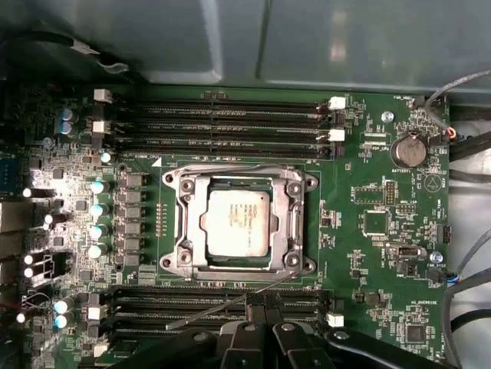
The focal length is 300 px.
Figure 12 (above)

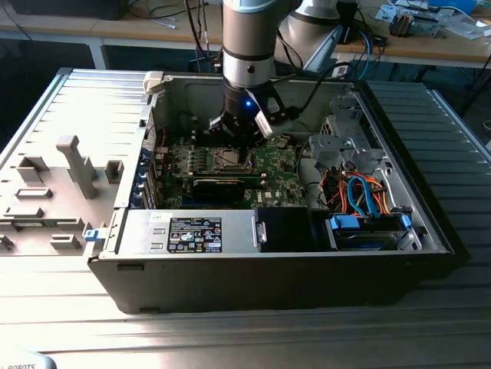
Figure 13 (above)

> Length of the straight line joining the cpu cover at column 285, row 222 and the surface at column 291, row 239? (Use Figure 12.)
About 0.013 m
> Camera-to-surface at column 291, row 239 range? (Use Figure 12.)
About 0.198 m
